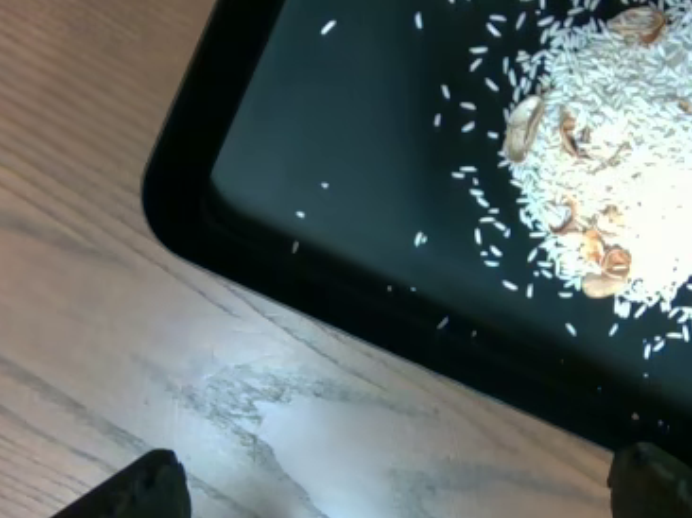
Determine whether the tray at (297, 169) is within 26 centimeters of the end-effector fingertips. Answer: Yes
